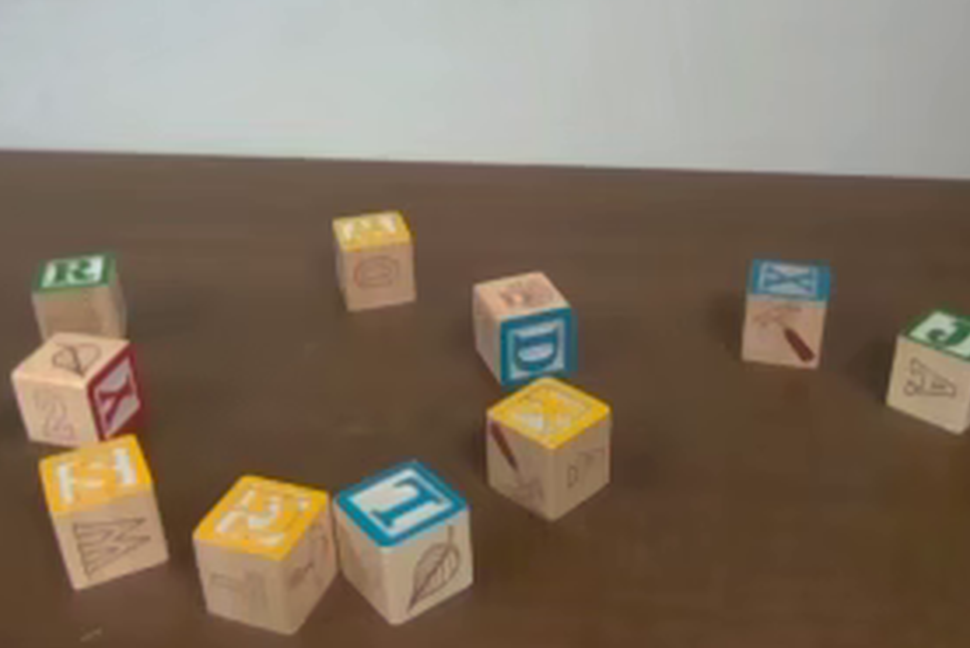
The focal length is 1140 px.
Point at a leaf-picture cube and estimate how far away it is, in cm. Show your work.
Location: (82, 404)
Edges: (18, 403), (133, 374)
Span in the image = √((133 - 18)² + (403 - 374)²) = 119 px
Actual span ≈ 4.2 cm
Distance = focal length × actual span / span in the image = 1140 × 4.2 / 119 = 40.2 cm
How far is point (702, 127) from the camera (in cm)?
62.4
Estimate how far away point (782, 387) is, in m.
0.448
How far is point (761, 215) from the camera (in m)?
0.585
